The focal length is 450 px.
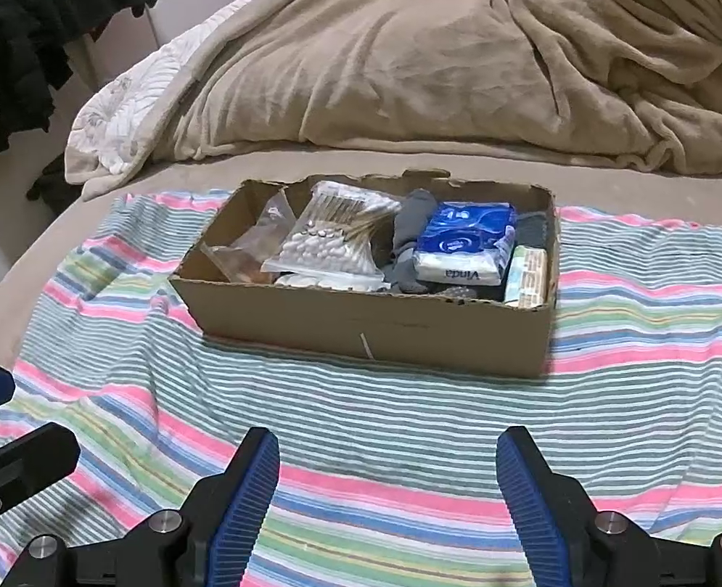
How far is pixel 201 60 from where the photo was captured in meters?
0.634

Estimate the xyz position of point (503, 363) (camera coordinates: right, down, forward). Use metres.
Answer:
(0.084, 0.041, 0.252)

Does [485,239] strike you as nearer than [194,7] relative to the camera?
Yes

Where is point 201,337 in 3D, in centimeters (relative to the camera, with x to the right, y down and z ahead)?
(-12.8, 3.4, 34.2)

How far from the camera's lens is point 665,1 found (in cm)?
33.0

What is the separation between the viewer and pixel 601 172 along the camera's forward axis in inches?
17.79

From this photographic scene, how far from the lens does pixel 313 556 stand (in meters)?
0.229

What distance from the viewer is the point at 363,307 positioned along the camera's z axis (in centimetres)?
25.0

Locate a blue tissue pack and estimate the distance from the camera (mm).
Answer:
(467, 245), 266 mm

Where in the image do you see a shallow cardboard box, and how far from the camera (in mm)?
(366, 329), 268 mm

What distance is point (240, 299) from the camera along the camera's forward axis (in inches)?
11.18

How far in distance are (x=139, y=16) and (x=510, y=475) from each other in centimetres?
209.5

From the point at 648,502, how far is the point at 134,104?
0.893m

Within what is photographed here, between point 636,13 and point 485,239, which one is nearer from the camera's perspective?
point 485,239

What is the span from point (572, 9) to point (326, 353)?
463 millimetres

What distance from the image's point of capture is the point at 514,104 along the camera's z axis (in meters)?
0.455

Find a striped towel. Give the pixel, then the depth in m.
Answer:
[649, 365], 0.228 m

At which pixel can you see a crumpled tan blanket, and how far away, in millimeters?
(503, 46), 444 millimeters

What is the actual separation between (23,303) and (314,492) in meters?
0.540

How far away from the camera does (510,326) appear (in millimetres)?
228
